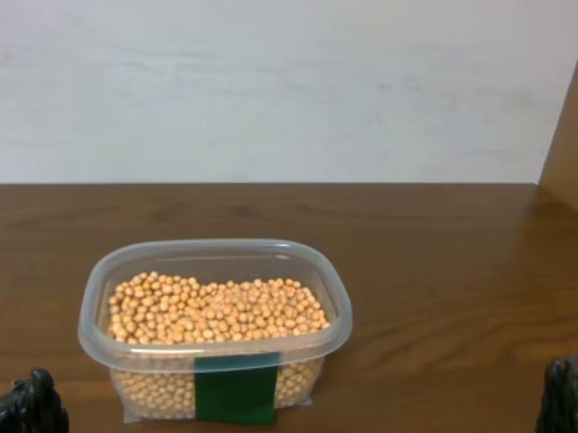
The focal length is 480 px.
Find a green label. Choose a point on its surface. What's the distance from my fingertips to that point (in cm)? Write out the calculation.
Where the fingertips would meet: at (290, 426), depth ≈ 9.5 cm
Green label: at (232, 392), depth ≈ 27.3 cm
Ahead = object depth − fingertip depth = 27.3 − 9.5 = 17.8 cm
Right of the fingertips ≈ -3.4 cm
Down from the fingertips ≈ 4.6 cm
Total distance = √(ahead² + right² + down²) = √(17.8² + (-3.4)² + 4.6²) = 18.7 cm
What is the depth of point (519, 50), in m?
0.63
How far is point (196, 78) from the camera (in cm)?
55.4
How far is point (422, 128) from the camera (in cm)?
65.0
